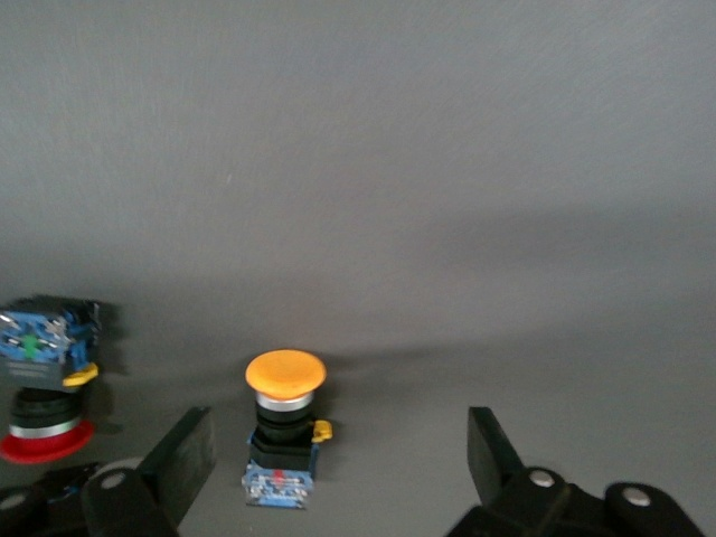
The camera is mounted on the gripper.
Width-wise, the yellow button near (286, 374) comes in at 4.0 cm.
